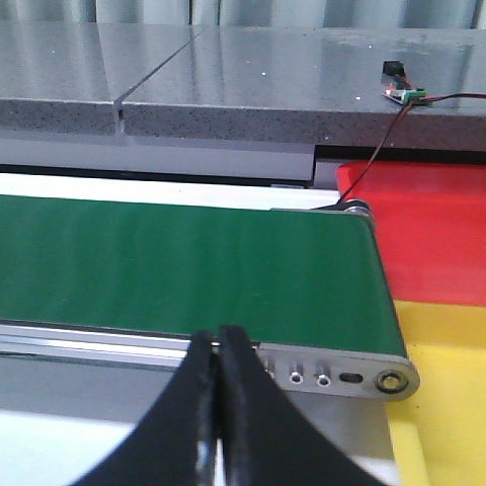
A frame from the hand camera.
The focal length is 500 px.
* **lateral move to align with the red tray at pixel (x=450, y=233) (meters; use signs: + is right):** 0.221
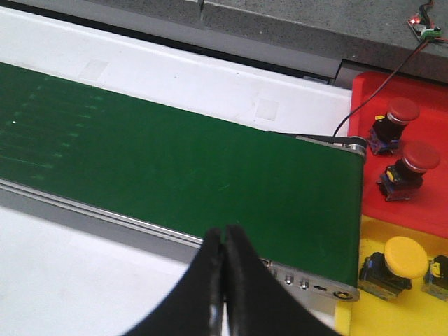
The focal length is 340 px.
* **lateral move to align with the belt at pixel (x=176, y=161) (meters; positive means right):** -0.053
